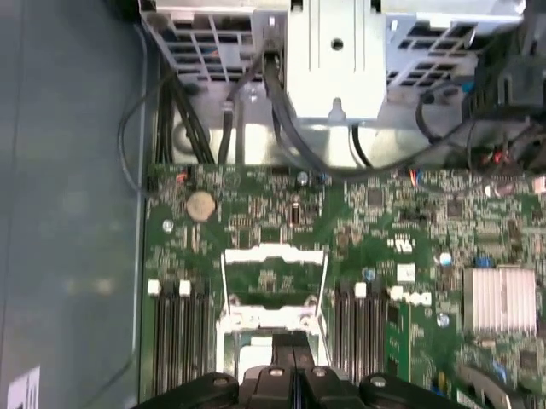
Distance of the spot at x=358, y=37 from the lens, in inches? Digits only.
6.4
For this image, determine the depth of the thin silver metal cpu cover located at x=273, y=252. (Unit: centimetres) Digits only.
23.2
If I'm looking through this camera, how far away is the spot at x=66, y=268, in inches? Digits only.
5.9
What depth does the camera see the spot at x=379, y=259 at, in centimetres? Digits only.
23.9
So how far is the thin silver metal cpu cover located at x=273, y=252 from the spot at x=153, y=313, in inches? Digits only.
3.7
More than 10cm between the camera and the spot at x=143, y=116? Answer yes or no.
yes
